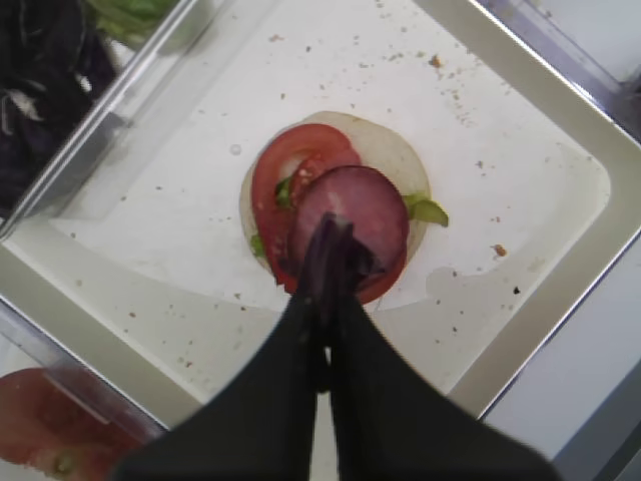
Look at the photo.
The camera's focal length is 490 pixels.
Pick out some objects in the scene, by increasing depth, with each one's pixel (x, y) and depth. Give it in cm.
- red tomato slice: [42, 429]; 21.9 cm
- red salami slice: [363, 195]; 22.2 cm
- clear plastic container: [76, 160]; 22.4 cm
- red tomato slice: [375, 289]; 22.9 cm
- red tomato slice: [322, 142]; 23.3 cm
- red tomato slice: [314, 165]; 23.4 cm
- green lettuce piece: [282, 187]; 23.6 cm
- clear plastic container: [80, 402]; 23.6 cm
- green lettuce piece: [256, 246]; 24.0 cm
- green lettuce piece: [420, 207]; 24.3 cm
- round bread slice: [381, 148]; 24.3 cm
- clear plastic container: [593, 45]; 25.2 cm
- white tray: [150, 275]; 26.3 cm

